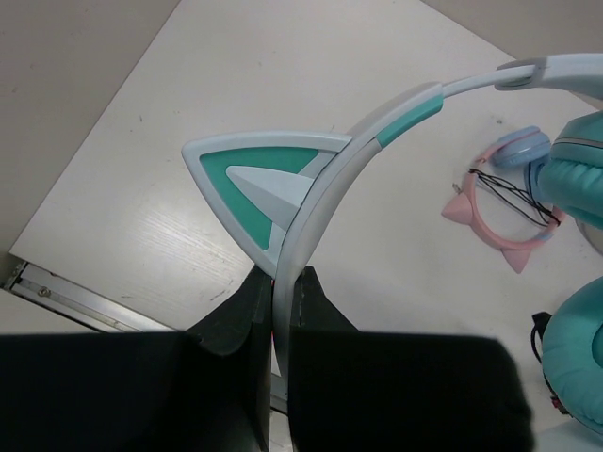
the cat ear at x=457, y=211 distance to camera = 598 millimeters
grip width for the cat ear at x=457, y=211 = 47 millimeters
